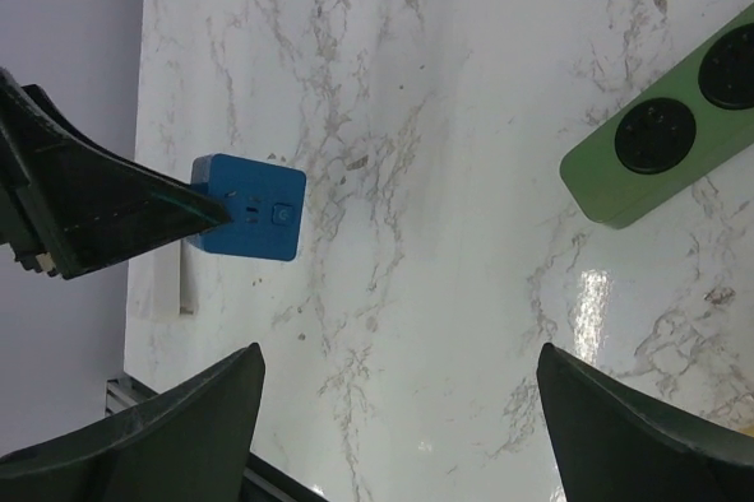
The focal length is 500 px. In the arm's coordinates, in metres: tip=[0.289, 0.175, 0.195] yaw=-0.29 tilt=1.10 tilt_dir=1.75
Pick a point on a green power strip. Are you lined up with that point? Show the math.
Green power strip: at (749, 78)
Where the gripper would land if lowered straight down: (608, 336)
Offset right in the picture ~ 0.076 m
Offset up in the picture ~ 0.117 m
Picture right, in the arm's axes = (cos(yaw), sin(yaw)) = (cos(-0.29), sin(-0.29)) = (0.958, -0.286)
Picture up, in the arm's axes = (-sin(yaw), cos(yaw)) = (0.286, 0.958)
Move = offset right * picture right + offset up * picture up = 0.076 * (0.958, -0.286) + 0.117 * (0.286, 0.958) = (0.106, 0.090) m
Goal = tip + move = (0.289, 0.175) + (0.106, 0.090) = (0.395, 0.265) m
Distance to move = sqrt(0.106**2 + 0.090**2) = 0.139 m
Lined up (within 0.02 m)? 0.139 >= 0.02, so no
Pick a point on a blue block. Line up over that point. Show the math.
Blue block: at (262, 195)
Where the gripper would land if lowered straight down: (608, 336)
Offset right in the picture ~ -0.171 m
Offset up in the picture ~ 0.089 m
Picture right, in the arm's axes = (cos(yaw), sin(yaw)) = (cos(-0.29), sin(-0.29)) = (0.958, -0.286)
Picture up, in the arm's axes = (-sin(yaw), cos(yaw)) = (0.286, 0.958)
Move = offset right * picture right + offset up * picture up = -0.171 * (0.958, -0.286) + 0.089 * (0.286, 0.958) = (-0.138, 0.134) m
Goal = tip + move = (0.289, 0.175) + (-0.138, 0.134) = (0.151, 0.309) m
Distance to move = sqrt((-0.138)**2 + 0.134**2) = 0.192 m
Lined up before moving (within 0.02 m)? 0.192 >= 0.02, so no
